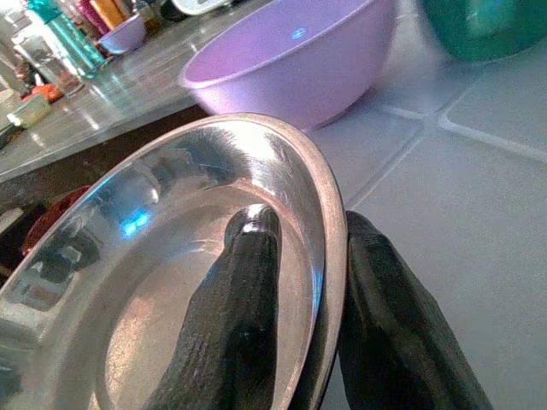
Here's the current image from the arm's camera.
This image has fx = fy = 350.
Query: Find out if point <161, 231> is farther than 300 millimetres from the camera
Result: no
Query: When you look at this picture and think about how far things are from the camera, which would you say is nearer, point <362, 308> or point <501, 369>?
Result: point <362, 308>
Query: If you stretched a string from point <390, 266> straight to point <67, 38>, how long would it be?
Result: 1070 millimetres
